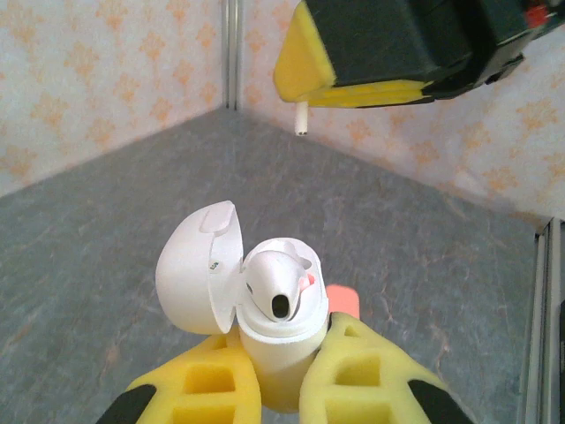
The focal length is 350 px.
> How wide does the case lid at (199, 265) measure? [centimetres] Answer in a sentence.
From the image, the width of the case lid at (199, 265) is estimated at 2 centimetres.
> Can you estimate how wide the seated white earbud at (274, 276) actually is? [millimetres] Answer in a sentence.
In reality, the seated white earbud at (274, 276) is 14 millimetres wide.
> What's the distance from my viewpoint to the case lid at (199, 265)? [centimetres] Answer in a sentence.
Looking through the camera, the case lid at (199, 265) is about 7 centimetres away.
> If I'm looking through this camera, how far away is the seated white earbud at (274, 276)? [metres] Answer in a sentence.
From where the picture was taken, the seated white earbud at (274, 276) is about 0.07 metres away.
